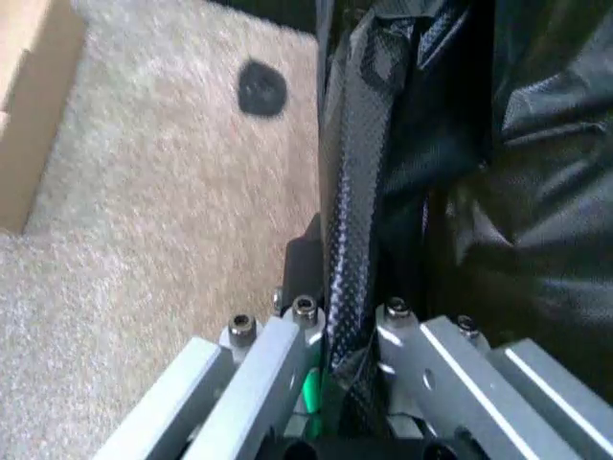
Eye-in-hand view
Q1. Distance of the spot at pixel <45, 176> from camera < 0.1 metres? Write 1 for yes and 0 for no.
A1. 0

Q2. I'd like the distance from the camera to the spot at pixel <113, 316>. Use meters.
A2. 0.289 metres

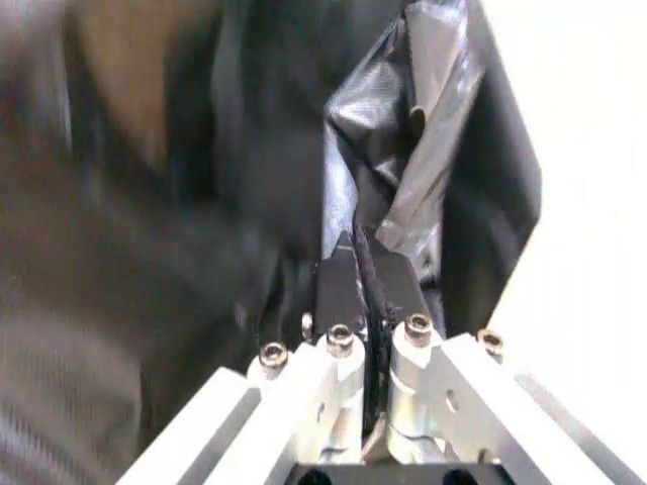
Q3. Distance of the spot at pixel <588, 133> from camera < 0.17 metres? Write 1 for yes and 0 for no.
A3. 0

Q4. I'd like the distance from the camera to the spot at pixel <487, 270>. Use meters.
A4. 0.230 metres

